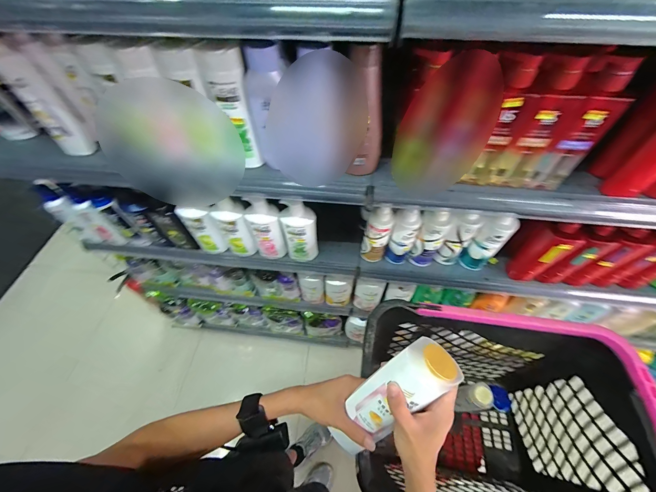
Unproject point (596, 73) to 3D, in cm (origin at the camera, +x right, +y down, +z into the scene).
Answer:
(36.8, -23.6, 37.9)

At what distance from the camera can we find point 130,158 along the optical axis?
61.0 cm

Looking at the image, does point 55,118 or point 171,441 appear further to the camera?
point 55,118

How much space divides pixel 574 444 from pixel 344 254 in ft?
2.43

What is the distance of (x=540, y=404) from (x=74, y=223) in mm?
1444

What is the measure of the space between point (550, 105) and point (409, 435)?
0.50 metres

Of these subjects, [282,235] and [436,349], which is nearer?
[436,349]

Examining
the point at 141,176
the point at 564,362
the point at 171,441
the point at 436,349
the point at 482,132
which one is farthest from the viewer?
the point at 564,362

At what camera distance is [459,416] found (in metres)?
0.90

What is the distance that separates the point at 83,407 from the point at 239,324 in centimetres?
101.2

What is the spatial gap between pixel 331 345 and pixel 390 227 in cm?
88.7

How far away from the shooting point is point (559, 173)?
0.51 metres

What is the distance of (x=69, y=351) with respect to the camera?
1539 mm

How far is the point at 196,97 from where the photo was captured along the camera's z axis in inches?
18.57

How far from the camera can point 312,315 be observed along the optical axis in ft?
3.82

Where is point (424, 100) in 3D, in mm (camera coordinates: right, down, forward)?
(147, -223, 423)

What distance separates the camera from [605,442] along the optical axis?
611 mm

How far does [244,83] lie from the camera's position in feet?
1.46

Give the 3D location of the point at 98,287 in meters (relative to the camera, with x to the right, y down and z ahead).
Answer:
(-1.386, 0.249, 1.669)

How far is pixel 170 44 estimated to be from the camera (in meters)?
0.41

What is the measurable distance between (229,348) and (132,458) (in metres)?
1.33

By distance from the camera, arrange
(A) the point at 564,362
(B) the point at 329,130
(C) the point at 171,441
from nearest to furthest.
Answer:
(C) the point at 171,441
(B) the point at 329,130
(A) the point at 564,362

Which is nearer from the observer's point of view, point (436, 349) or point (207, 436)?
point (436, 349)
